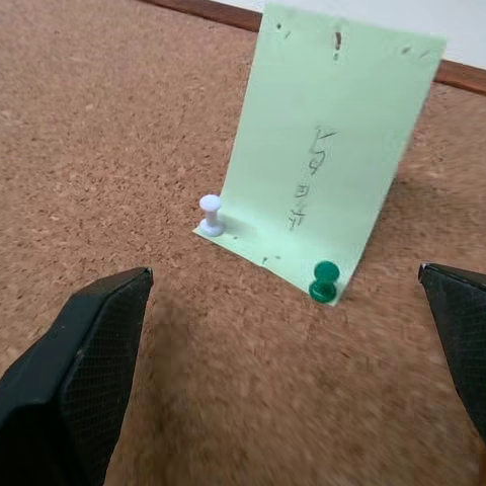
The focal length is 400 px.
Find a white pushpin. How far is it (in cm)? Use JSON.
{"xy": [212, 215], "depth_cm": 12.2}
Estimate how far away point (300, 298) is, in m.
0.115
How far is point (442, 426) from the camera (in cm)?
9.3
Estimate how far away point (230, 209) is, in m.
0.136
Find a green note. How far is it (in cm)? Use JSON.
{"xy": [333, 152], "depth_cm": 11.6}
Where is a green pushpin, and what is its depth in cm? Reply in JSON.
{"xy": [324, 281], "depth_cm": 10.7}
